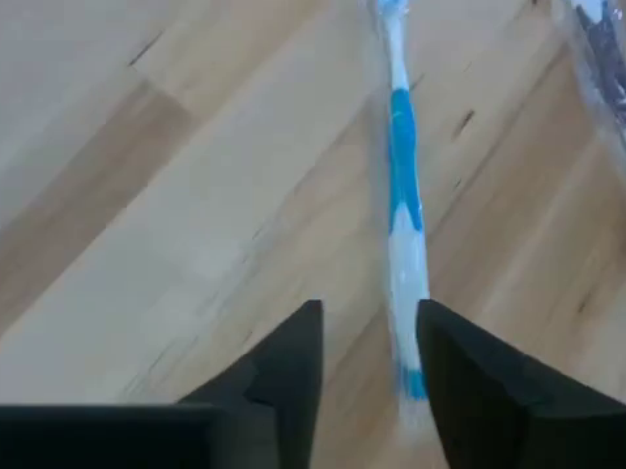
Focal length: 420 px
Measured from the camera, point [416, 205] is 16.7 cm away.
The z-distance from the camera to point [135, 290] is 15.5 cm.
Measured from the camera, the closer of point [286, 45] and point [435, 436] is point [435, 436].
The real-world distance between point [435, 436] and point [416, 205] is approximately 8.7 cm.
In camera coordinates, point [540, 258] has a depth of 16.6 cm.
